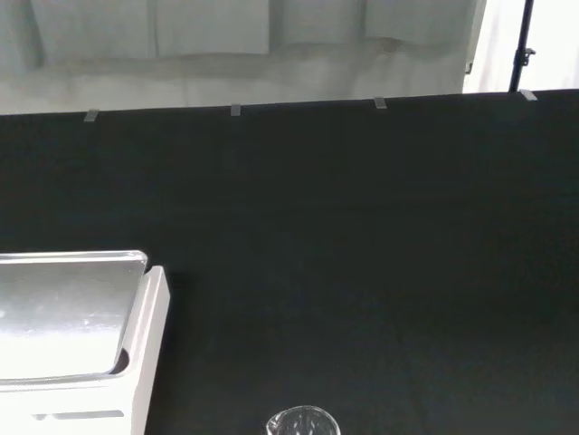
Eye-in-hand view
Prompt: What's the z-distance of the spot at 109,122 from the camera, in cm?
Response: Close to 97.5 centimetres.

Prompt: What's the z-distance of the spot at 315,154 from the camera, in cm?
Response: Close to 88.6 centimetres.

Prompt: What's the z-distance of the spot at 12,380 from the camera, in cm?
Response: Close to 46.4 centimetres.

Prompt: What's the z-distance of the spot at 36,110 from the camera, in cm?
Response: Close to 132.3 centimetres.

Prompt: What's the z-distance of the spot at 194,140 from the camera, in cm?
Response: Close to 92.4 centimetres.

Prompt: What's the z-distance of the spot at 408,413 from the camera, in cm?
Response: Close to 52.0 centimetres.

